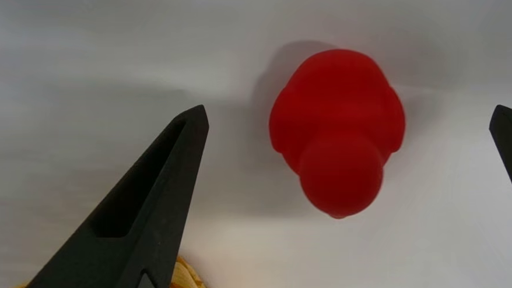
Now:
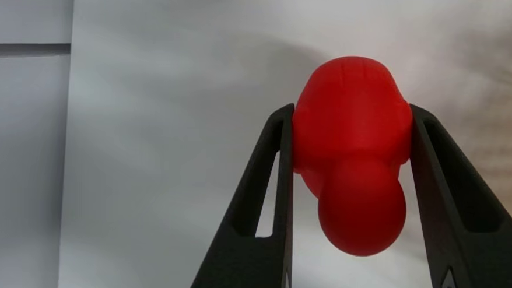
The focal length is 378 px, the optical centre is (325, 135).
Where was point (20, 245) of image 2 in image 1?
out of view
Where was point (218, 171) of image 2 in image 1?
out of view
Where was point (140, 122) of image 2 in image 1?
out of view
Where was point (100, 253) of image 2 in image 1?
out of view
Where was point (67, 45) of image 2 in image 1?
out of view
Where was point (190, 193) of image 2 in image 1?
out of view
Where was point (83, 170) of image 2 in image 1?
out of view
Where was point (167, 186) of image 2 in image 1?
out of view
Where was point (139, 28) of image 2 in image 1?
out of view
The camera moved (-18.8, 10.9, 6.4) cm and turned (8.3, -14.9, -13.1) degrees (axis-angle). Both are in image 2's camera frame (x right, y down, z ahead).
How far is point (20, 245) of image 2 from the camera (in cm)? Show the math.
Same point in image 1: out of view, so can't triangulate
Depth: about 21.4 cm
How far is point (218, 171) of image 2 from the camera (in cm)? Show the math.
Same point in image 1: out of view, so can't triangulate
Depth: about 18.8 cm
